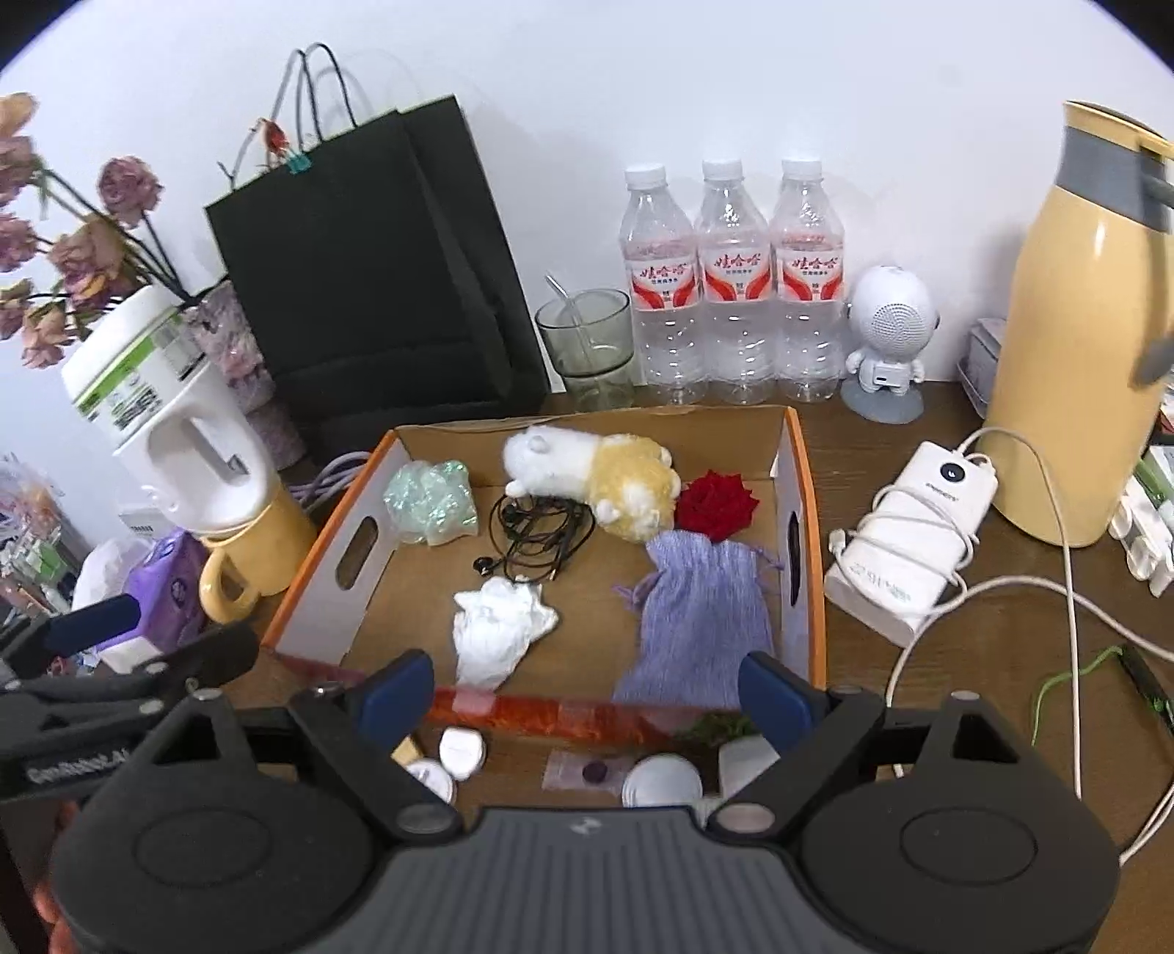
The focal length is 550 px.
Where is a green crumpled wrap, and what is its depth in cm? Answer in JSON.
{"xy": [430, 500], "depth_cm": 40.5}
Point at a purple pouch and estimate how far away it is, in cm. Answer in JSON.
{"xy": [698, 610], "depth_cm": 30.9}
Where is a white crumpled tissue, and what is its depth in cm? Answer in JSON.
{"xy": [500, 624], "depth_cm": 33.4}
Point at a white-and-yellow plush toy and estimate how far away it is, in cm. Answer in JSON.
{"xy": [595, 470], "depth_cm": 36.7}
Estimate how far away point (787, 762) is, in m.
0.067
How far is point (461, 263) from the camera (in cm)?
38.8
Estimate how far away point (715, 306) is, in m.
0.421
